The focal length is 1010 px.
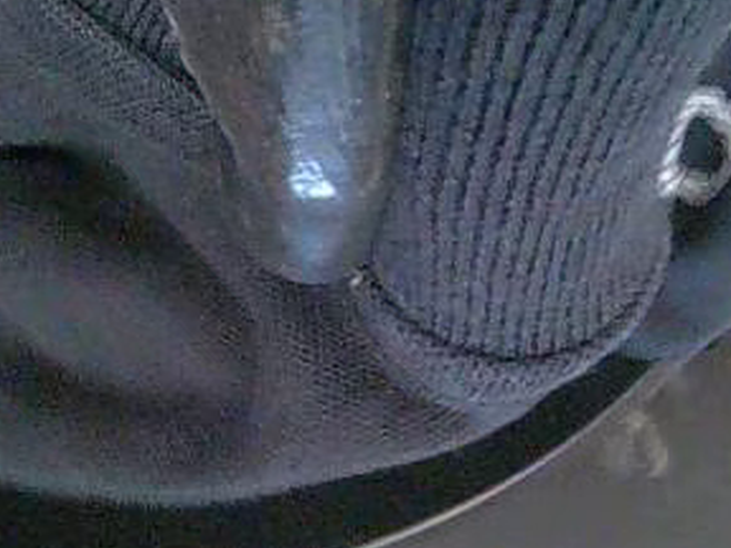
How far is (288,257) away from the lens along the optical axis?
0.253 feet

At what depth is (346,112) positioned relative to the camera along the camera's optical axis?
2.53 inches

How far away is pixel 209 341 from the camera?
0.460ft

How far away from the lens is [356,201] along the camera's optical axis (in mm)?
71

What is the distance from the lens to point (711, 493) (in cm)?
40.0

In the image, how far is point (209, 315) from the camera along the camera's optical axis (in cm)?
13.7

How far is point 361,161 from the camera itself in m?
0.07

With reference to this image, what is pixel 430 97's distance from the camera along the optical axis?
6.6cm

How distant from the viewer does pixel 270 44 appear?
0.06 meters

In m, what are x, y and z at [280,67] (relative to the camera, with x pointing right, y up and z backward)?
(-0.005, 0.013, -0.063)
